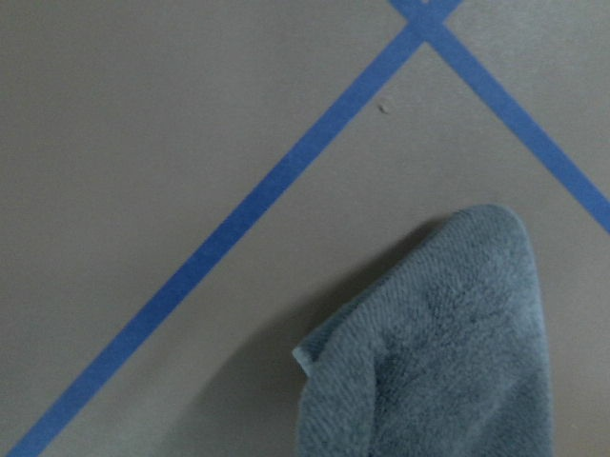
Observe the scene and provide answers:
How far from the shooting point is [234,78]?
170mm

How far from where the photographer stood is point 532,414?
0.183 meters

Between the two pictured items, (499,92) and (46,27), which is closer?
(46,27)

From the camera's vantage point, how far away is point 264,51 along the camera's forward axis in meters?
0.169

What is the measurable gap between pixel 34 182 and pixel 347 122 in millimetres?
123

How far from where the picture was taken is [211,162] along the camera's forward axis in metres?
0.172

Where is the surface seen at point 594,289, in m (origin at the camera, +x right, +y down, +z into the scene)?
(0.128, 0.028, 0.195)

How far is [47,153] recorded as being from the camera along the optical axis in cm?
16.8

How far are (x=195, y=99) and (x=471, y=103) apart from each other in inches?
4.37

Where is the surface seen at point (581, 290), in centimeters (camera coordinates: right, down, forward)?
(12.2, 2.8, 19.4)

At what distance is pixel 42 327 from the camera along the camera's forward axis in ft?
0.573

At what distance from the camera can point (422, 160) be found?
0.181 meters

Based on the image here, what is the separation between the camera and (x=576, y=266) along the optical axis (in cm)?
19.3

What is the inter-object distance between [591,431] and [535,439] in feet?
0.132

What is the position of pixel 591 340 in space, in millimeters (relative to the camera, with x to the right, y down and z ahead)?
(128, 51, 198)

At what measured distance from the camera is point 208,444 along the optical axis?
7.32 inches

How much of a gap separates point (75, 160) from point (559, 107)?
197 mm

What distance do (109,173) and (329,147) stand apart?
8.7 cm

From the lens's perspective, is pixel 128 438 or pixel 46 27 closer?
pixel 46 27

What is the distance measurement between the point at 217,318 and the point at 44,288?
0.225ft
